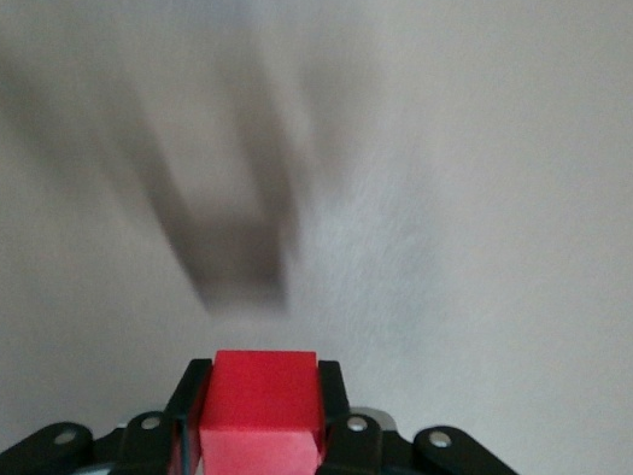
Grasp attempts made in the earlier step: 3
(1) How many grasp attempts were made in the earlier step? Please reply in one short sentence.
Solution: There were 3 grasp attempts in the earlier step.
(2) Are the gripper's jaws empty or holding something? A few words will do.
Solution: Holding something
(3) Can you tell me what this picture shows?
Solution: A red block is held between the black jaws of a gripper in front of a plain pale surface with a blurry shadow on it.
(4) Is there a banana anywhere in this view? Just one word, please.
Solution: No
(5) which one is more distant the red cube @ [258, 424] or the spot at pixel [426, 92]
Solution: spot at pixel [426, 92]
